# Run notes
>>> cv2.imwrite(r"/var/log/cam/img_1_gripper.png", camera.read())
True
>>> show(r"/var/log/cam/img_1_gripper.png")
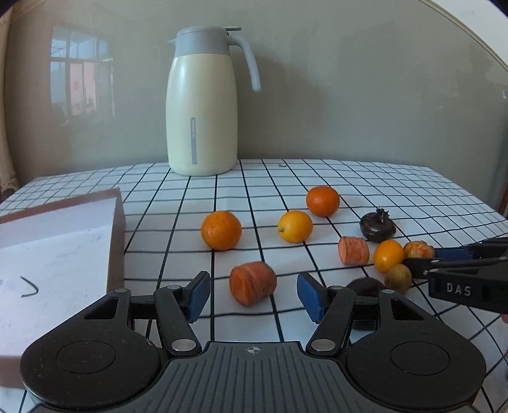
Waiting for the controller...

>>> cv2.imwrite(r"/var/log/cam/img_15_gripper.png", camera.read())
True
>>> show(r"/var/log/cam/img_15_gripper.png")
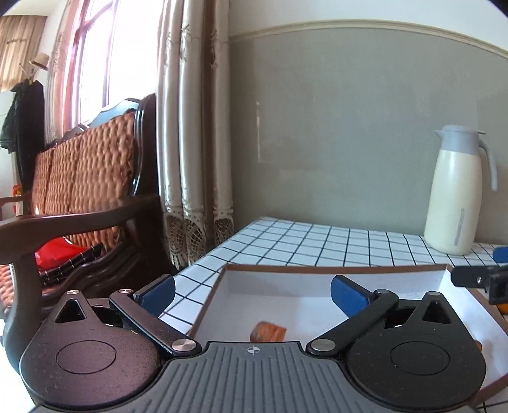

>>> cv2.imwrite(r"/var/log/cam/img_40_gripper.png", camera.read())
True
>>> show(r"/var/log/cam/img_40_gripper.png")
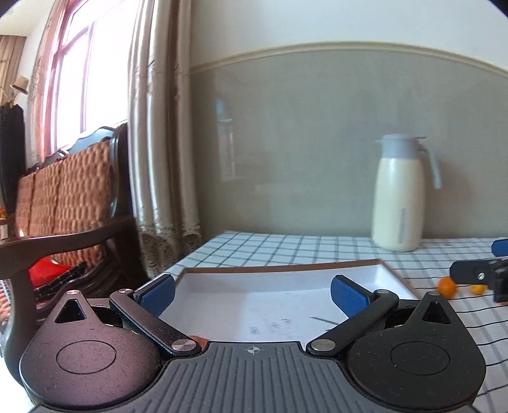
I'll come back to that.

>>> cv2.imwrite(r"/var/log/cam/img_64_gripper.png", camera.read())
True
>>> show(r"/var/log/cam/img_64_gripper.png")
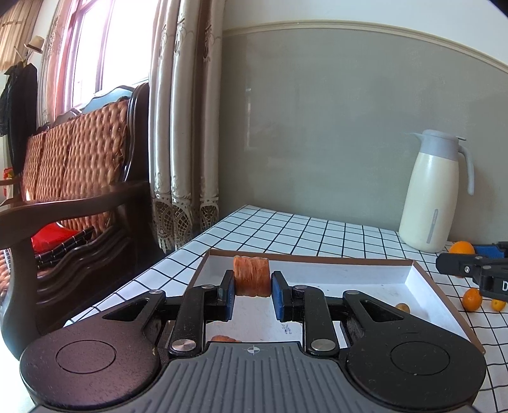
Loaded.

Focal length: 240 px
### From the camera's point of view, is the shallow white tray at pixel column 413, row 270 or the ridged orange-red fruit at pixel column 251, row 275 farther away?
The shallow white tray

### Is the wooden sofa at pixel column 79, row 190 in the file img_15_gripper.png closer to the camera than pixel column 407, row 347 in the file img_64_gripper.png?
No

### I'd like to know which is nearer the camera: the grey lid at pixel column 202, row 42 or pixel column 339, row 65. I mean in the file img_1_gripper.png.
The grey lid at pixel column 202, row 42

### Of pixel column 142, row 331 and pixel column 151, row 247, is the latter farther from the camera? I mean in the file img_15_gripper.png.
Yes

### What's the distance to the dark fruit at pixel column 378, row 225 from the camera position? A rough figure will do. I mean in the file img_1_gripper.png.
24 centimetres

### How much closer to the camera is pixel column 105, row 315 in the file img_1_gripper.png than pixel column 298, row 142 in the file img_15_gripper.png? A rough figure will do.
52 centimetres

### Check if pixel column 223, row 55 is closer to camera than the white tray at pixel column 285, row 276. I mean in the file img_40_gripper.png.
No

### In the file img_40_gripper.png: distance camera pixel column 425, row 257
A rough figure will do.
45 centimetres

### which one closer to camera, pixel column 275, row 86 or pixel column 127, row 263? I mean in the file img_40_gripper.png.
Pixel column 275, row 86

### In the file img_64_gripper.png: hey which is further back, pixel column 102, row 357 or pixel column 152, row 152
Pixel column 152, row 152

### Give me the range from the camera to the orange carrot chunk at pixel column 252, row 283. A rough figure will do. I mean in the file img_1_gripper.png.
17 centimetres

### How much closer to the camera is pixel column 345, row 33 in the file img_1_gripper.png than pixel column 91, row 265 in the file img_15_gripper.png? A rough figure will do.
15 centimetres

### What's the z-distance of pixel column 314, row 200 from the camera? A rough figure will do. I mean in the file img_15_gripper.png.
62 centimetres

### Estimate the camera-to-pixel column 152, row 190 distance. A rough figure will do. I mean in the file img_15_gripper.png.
67 centimetres

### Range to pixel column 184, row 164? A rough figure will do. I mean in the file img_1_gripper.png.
40 centimetres

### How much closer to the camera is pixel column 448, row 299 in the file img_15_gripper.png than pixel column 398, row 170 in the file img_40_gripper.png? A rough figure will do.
21 centimetres

